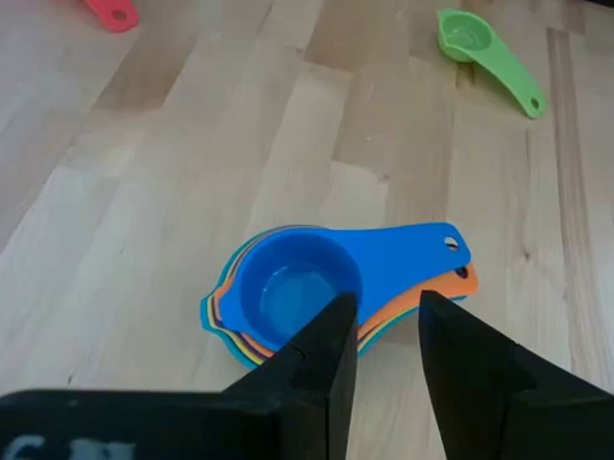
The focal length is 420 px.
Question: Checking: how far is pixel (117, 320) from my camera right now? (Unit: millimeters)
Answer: 261 mm.

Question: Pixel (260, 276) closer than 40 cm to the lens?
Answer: Yes.

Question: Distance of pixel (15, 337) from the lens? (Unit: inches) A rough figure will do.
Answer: 10 in.

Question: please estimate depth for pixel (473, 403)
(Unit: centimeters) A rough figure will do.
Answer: 7 cm.

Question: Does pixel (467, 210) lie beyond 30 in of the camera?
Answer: No.

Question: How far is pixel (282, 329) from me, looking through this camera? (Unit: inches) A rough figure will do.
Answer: 9 in.

